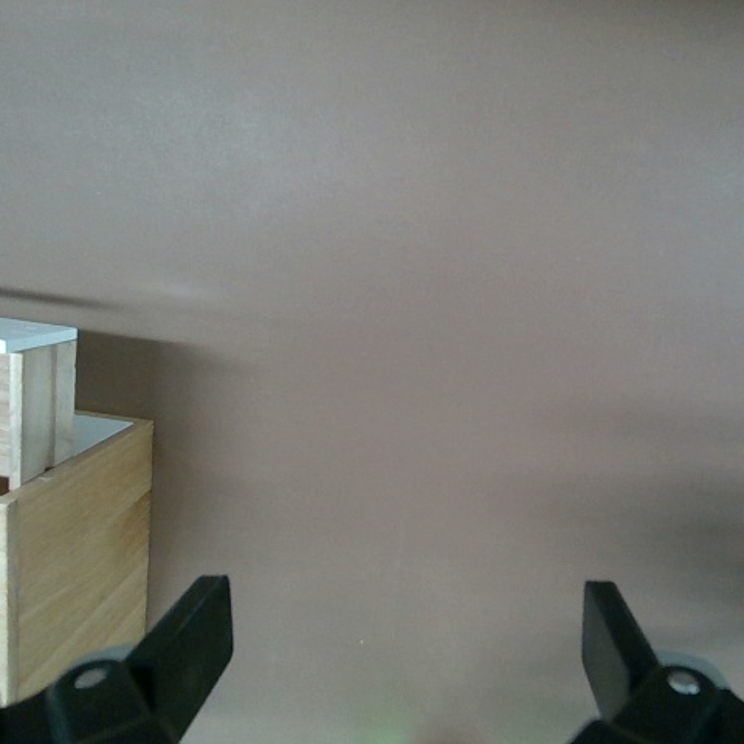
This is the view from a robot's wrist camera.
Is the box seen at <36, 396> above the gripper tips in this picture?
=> Yes
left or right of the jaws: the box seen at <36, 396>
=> Left
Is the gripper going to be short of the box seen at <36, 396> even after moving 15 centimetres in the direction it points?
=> Yes
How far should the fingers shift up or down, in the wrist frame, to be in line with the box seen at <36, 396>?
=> Up: 1.4 centimetres
